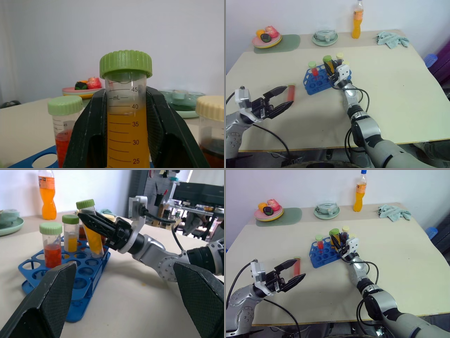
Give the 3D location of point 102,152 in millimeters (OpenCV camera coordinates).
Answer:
(-3, 32, 64)

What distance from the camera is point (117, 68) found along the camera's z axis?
0.252 ft

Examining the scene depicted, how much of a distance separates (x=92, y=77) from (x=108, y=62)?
65.7cm

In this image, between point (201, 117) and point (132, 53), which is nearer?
point (132, 53)

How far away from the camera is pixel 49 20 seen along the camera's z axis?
83.9 centimetres

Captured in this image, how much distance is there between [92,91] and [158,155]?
0.555 metres

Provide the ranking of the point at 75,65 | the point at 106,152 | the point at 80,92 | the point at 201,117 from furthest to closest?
the point at 75,65
the point at 80,92
the point at 201,117
the point at 106,152

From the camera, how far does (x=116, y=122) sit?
8.3 centimetres

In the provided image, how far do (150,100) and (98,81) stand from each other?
612 mm

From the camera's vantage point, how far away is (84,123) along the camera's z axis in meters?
0.064

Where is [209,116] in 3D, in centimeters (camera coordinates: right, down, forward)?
(7.7, 2.5, 10.5)

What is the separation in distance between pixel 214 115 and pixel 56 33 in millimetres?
890

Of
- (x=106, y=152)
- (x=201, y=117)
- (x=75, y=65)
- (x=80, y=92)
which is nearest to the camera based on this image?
(x=106, y=152)

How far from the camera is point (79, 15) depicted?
74.2 cm

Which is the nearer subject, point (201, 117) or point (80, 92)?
point (201, 117)

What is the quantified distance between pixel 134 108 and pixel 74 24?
788mm

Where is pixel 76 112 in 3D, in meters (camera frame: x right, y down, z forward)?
(-0.034, 0.029, 0.140)

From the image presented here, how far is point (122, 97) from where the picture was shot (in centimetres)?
8.1

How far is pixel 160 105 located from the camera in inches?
2.87

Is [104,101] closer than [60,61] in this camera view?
Yes

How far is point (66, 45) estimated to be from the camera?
2.610 feet

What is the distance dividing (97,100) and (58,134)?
83 millimetres

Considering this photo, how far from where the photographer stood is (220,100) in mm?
110
